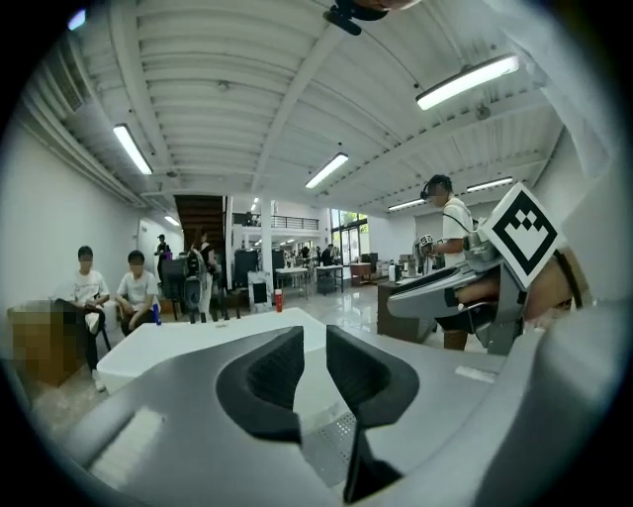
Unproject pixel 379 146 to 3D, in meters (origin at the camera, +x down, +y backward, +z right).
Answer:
(-1.740, -2.020, 1.042)

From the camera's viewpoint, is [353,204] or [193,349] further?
[353,204]

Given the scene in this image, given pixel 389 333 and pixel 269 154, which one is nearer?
pixel 389 333

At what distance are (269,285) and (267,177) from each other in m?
2.316

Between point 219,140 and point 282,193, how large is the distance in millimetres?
2032

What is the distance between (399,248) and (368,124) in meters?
4.464

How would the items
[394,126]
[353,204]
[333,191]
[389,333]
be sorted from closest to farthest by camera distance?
[389,333] < [394,126] < [333,191] < [353,204]

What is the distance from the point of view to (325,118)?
1.515 m

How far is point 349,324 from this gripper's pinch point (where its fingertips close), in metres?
2.277

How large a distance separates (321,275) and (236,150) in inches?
145.06

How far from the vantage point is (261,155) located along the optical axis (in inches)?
82.14

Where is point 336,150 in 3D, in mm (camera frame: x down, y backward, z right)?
(-1710, -2183, 361)

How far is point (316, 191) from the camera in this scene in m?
3.830

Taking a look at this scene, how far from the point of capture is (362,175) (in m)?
2.726

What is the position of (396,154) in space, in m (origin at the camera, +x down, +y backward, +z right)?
(-1.625, -2.040, 1.338)

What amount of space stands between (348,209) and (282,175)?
8.133 ft

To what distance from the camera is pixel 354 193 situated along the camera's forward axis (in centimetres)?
400.3

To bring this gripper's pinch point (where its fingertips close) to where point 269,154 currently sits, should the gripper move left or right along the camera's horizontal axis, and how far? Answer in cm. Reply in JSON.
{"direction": "left", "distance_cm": 71.7}

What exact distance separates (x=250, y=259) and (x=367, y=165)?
3.199 meters

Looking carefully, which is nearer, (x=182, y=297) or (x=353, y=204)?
(x=182, y=297)

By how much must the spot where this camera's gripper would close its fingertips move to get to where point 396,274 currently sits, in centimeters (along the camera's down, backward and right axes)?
(19.4, -148.8, 92.7)

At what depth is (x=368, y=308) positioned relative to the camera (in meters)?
2.660

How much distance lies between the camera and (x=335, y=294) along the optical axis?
3.841 m

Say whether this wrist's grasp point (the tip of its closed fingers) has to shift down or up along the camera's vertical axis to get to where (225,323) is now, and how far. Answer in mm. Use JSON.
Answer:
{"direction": "down", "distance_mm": 533}

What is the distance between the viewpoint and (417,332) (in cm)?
115.0

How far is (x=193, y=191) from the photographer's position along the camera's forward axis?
8.303 feet

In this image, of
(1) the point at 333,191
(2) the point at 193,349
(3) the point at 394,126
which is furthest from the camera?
(1) the point at 333,191
